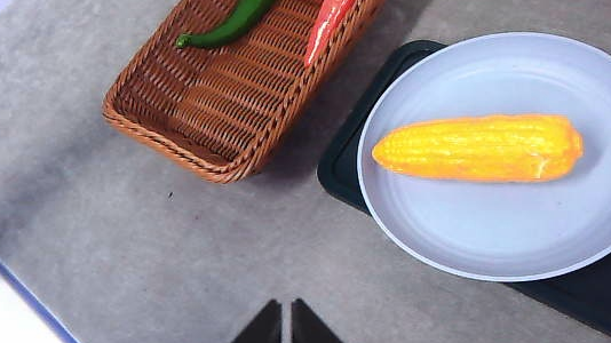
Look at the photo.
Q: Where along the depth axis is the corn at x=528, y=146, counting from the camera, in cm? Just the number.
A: 32.8
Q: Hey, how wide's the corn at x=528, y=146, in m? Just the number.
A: 0.042
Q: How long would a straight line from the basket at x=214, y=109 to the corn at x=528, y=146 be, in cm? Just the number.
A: 29.1
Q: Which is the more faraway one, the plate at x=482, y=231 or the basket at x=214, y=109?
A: basket
